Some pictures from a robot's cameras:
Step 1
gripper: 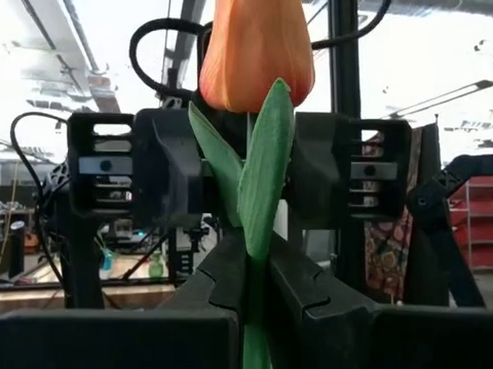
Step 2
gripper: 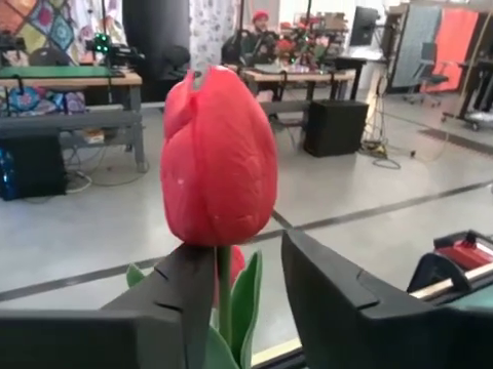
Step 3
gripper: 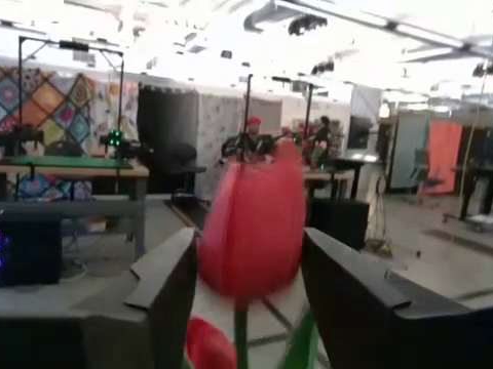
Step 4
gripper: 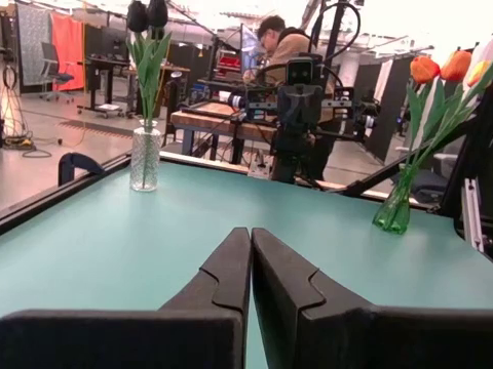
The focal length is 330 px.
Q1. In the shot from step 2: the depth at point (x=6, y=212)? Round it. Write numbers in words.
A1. two hundred twenty-seven centimetres

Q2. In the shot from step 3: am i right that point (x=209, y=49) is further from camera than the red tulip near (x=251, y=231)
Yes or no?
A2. yes

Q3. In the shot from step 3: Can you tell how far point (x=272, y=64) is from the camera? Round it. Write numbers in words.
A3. five hundred fifty-one centimetres

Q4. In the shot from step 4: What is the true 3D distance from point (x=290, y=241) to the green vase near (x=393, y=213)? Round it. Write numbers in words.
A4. twenty-four centimetres

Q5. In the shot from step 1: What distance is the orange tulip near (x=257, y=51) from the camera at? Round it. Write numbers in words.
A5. nine centimetres

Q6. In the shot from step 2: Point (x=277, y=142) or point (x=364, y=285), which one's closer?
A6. point (x=364, y=285)

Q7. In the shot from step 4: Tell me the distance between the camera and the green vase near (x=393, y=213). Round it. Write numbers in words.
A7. sixty-six centimetres

